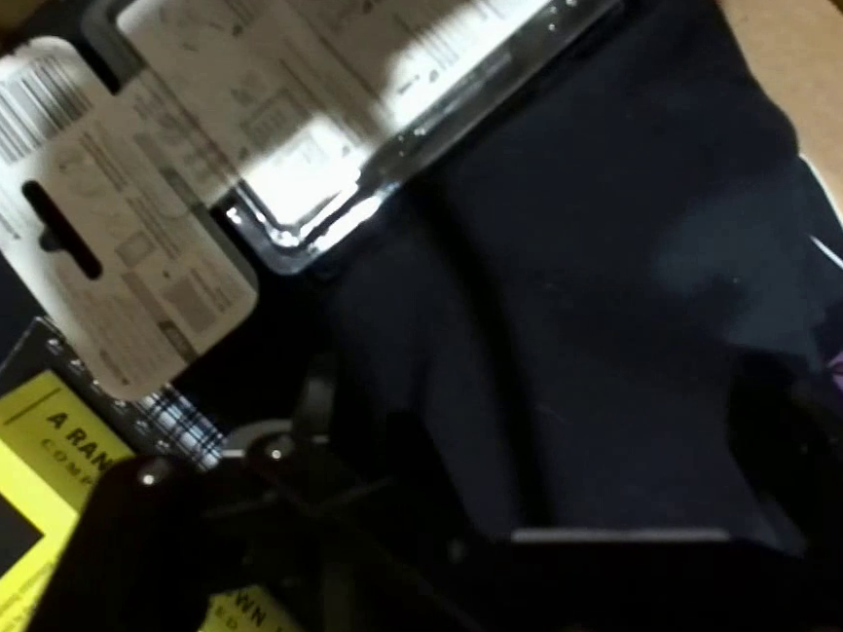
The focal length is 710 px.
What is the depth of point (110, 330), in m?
0.178
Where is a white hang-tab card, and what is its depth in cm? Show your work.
Position in the image: (79, 168)
Edge pixels: (11, 265), (193, 124)
Size in the image = √((193 − 11)² + (265 − 124)²) = 230 px
Physical size ≈ 5.6 cm
Distance from the camera = focal length × physical size / size in the image = 710 × 5.6 / 230 = 17.3 cm
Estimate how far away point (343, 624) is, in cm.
9.9
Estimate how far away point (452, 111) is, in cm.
18.4
